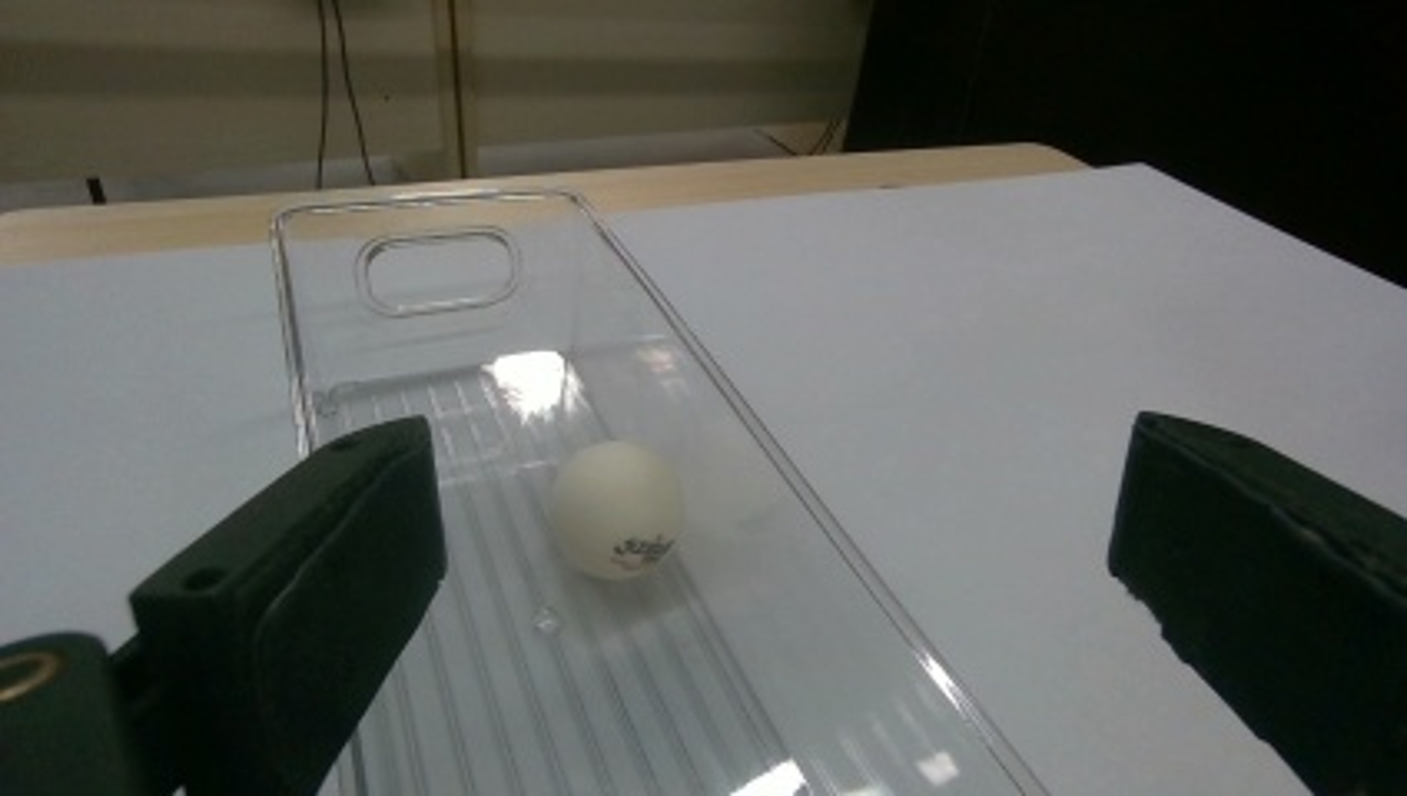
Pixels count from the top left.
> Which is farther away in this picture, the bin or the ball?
the bin
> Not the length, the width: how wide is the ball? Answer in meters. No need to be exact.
0.04 m
